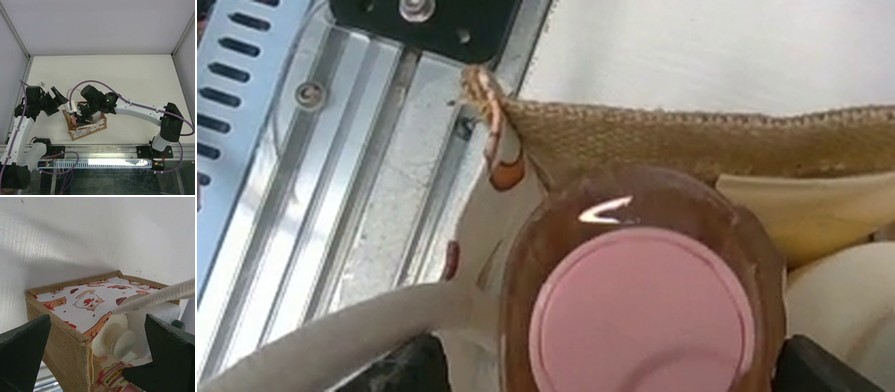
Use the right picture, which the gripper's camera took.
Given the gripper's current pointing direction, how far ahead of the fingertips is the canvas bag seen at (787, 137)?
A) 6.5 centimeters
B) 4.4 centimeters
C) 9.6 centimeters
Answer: B) 4.4 centimeters
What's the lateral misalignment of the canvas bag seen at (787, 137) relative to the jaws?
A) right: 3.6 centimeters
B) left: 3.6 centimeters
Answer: A) right: 3.6 centimeters
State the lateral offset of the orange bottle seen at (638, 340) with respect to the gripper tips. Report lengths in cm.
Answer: right: 0.4 centimeters
